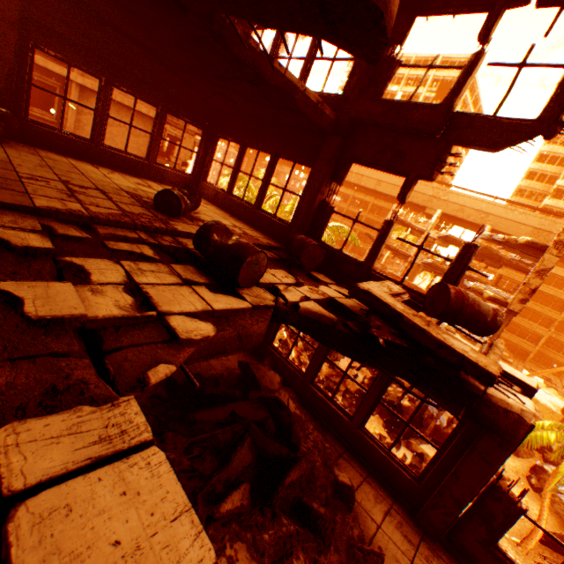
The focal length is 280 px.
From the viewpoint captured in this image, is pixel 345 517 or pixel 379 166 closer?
pixel 345 517

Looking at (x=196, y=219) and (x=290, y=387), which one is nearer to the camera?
(x=196, y=219)

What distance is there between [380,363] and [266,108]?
5.39 metres

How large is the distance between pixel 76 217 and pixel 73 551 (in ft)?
12.1

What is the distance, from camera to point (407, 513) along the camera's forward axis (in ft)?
16.3

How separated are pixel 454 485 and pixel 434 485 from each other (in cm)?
47

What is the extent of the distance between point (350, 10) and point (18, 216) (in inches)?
149

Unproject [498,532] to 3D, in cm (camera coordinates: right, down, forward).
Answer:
(333, 386, 434)

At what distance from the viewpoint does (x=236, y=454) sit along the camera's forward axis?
3.74 meters

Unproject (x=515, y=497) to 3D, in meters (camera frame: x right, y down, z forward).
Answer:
(3.51, 3.24, 4.23)

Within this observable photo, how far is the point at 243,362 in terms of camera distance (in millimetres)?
6039

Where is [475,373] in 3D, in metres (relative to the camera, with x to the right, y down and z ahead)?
(2.12, 1.00, 3.09)

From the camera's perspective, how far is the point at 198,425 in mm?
4316

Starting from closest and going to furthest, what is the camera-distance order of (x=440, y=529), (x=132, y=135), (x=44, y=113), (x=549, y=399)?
(x=440, y=529) → (x=44, y=113) → (x=132, y=135) → (x=549, y=399)

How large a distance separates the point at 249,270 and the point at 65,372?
2231 mm

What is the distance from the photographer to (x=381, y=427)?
57.1 feet

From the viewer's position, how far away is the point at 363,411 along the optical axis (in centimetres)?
570

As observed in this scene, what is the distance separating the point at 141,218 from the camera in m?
4.42

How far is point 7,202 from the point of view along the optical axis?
3076mm

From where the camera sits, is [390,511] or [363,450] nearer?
[390,511]

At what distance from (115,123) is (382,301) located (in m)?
21.6

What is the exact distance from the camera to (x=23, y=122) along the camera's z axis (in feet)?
20.2

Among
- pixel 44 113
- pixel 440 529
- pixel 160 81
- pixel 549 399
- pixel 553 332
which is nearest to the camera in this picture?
pixel 440 529
